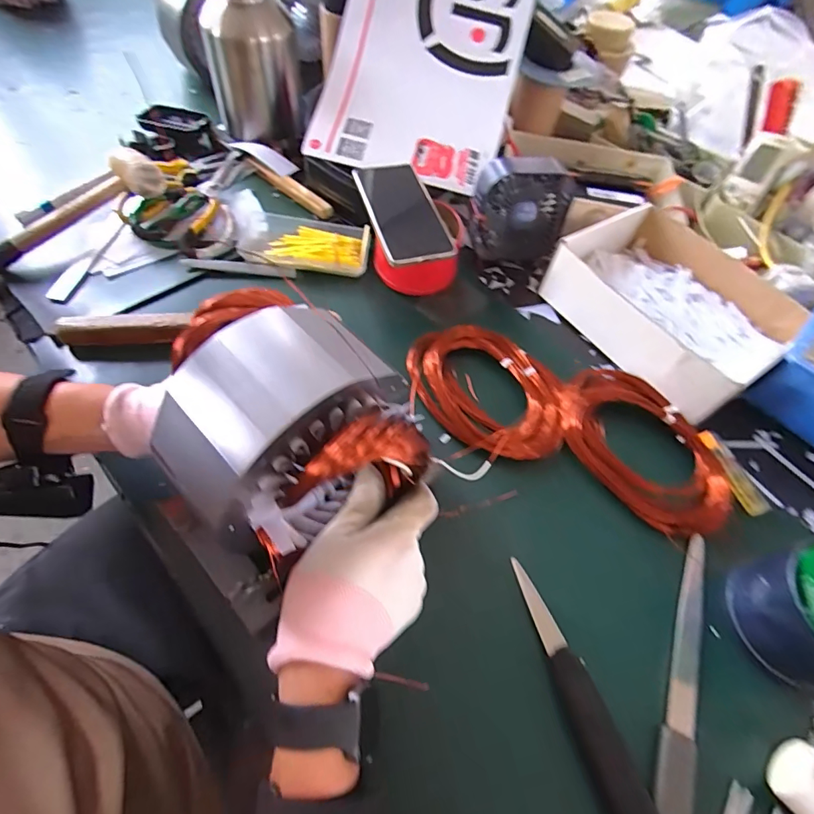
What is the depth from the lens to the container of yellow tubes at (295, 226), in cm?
58.3
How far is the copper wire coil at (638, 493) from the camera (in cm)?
45.4
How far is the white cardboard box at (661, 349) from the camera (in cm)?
54.2
